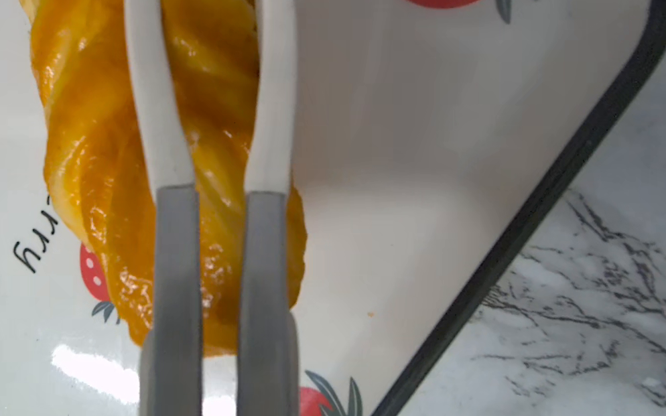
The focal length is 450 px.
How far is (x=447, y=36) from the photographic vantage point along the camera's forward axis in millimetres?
170

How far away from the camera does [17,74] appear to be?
17.9 centimetres

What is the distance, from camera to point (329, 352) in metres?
0.185

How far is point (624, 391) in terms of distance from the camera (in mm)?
183

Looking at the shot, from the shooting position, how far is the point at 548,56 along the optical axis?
0.169 meters

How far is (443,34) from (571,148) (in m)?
0.053

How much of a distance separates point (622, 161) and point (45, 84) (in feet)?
0.602

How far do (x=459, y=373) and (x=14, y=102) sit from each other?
0.219 m

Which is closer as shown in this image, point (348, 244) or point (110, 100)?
point (110, 100)

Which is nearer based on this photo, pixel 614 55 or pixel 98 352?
pixel 614 55

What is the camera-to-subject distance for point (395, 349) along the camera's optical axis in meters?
0.180

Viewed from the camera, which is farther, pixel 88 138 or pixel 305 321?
pixel 305 321

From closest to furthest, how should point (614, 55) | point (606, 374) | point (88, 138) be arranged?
1. point (88, 138)
2. point (614, 55)
3. point (606, 374)

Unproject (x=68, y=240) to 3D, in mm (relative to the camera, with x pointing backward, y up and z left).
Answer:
(-186, -14, 122)

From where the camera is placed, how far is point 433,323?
17.8cm

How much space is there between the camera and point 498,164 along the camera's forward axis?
0.173m

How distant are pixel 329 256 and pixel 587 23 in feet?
0.361

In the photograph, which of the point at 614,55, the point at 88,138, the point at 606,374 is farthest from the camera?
the point at 606,374

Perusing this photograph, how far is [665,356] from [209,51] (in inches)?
6.90

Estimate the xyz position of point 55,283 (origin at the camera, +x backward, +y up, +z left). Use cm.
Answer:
(-18.9, -3.4, 13.0)

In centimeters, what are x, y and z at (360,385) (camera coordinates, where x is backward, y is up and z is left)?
(-18.0, -6.3, -0.8)

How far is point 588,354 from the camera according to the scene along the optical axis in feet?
0.599
